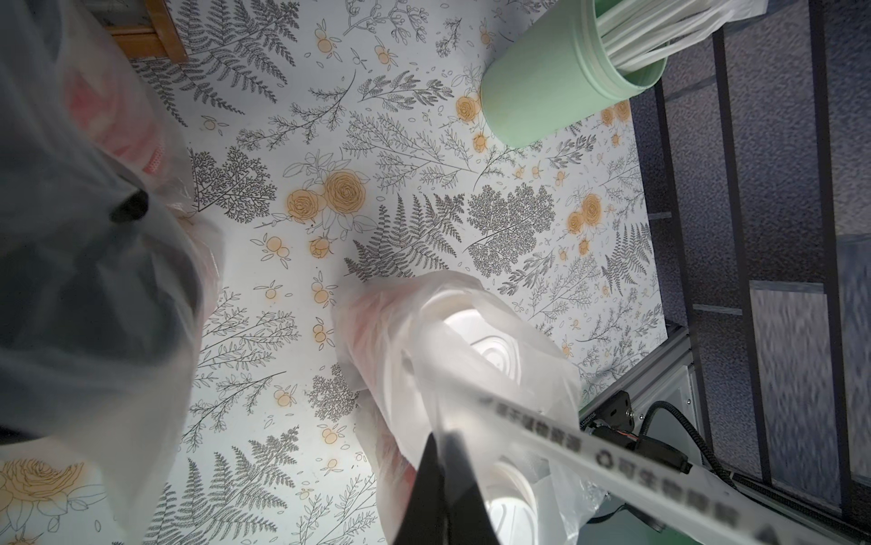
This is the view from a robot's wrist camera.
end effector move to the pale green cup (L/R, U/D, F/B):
Right by 103 millimetres, then up by 107 millimetres, then forward by 253 millimetres.
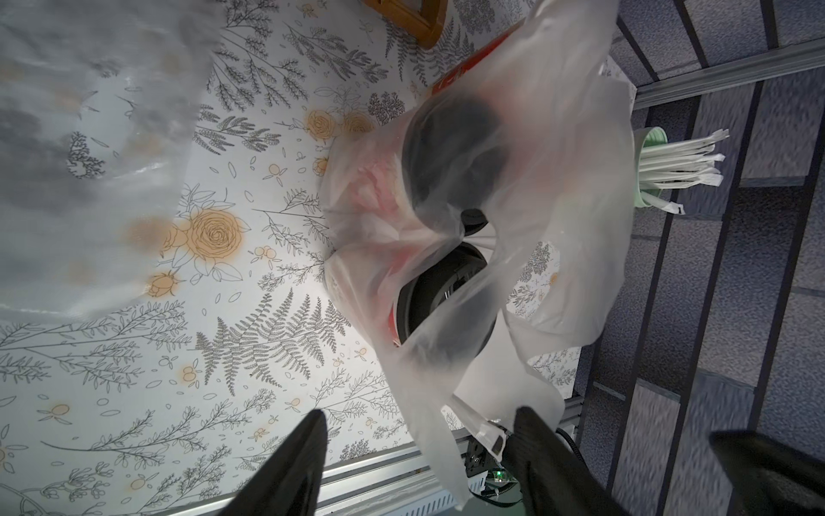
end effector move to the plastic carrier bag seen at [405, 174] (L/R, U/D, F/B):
Left by 7 millimetres, then up by 50 millimetres, then forward by 114 millimetres.
